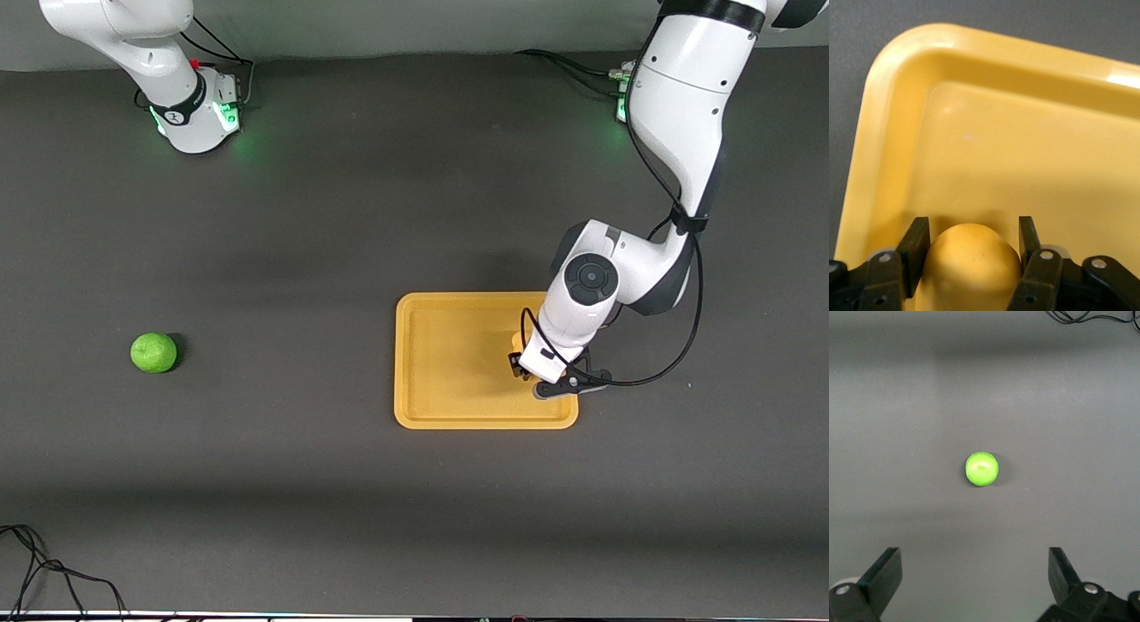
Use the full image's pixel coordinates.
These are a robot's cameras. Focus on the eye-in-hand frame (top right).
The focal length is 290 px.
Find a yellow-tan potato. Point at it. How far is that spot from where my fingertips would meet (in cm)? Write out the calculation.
Where the fingertips would meet: pixel (974, 244), depth ≈ 16.4 cm
Yellow-tan potato: pixel (973, 260), depth ≈ 12.4 cm
Forward = object depth - fingertip depth = 12.4 - 16.4 = -4.0 cm
Right of the fingertips ≈ 0.2 cm
Down from the fingertips ≈ -0.8 cm
Total distance = sqrt(forward^2 + right^2 + down^2) = sqrt((-4.0)^2 + 0.2^2 + (-0.8)^2) = 4.1 cm
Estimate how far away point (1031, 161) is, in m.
0.174
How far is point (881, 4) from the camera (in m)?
0.168
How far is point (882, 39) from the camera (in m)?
0.169
